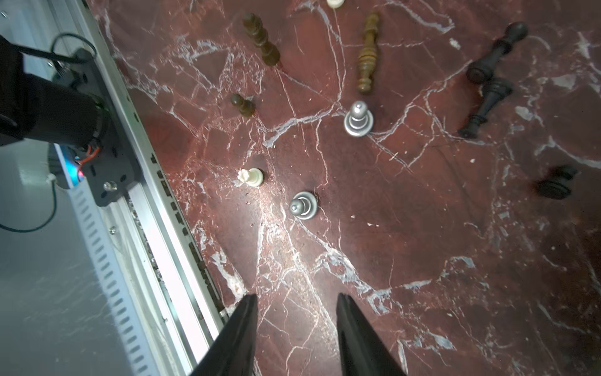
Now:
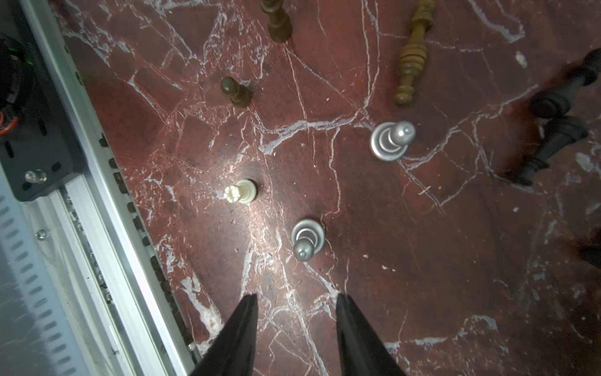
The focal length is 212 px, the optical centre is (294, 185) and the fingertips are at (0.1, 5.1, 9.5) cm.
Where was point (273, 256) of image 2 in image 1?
[279, 226]
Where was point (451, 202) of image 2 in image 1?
[416, 162]
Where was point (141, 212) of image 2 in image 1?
[180, 207]
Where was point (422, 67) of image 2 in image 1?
[375, 63]
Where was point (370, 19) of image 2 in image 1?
[335, 37]
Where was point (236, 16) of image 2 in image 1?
[240, 54]
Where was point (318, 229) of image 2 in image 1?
[311, 199]
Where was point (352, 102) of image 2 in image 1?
[329, 98]
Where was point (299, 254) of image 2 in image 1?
[297, 220]
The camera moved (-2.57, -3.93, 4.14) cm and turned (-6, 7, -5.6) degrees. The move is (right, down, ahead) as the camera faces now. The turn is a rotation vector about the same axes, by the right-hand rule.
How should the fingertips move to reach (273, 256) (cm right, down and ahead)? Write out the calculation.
In image 1: (279, 226)
Lens distortion: small
Corrected for the turn = (279, 226) rotated by (6, -7, 5.6) degrees = (250, 201)
Disparity in y = 201 − 256 = -55 px
Pixels from centre = 201 − 185 = 16 px
Depth = (focal length × move down − pixels from centre × move ahead) ÷ disparity = (212 × (-3.93) − 16 × 4.14) ÷ (-55) = (-833.16 − 66.24) ÷ (-55) = -899.4 ÷ (-55) = 16.4 cm
Right of the camera ≈ -1.7 cm
Down from the camera ≈ 5.1 cm
Offset = (right, down, depth) − fingertips = (-1.7, 5.1, 16.4) − (0.1, 5.1, 9.5) = (-1.8, 0.0, 6.9) cm
Between the fingers? no
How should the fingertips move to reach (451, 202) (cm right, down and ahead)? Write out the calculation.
In image 1: (416, 162)
Lens distortion: small
Corrected for the turn = (416, 162) rotated by (6, -7, 5.6) degrees = (388, 152)
Disparity in x = 388 − 451 = -63 px
Pixels from centre = 388 − 294 = 94 px
Depth = (focal length × move right − pixels from centre × move ahead) ÷ disparity = (212 × (-2.57) − 94 × 4.14) ÷ (-63) = (-544.84 − 389.16) ÷ (-63) = -934 ÷ (-63) = 14.8 cm
Right of the camera = (x − centre x) × depth ÷ focal length = (451 − 294) × 14.8 ÷ 212 = 11.0 cm
Down from the camera = (y − centre y) × depth ÷ focal length = (202 − 185) × 14.8 ÷ 212 = 1.2 cm
Offset = (right, down, depth) − fingertips = (11.0, 1.2, 14.8) − (0.1, 5.1, 9.5) = (10.9, -3.9, 5.3) cm
Between the fingers? no
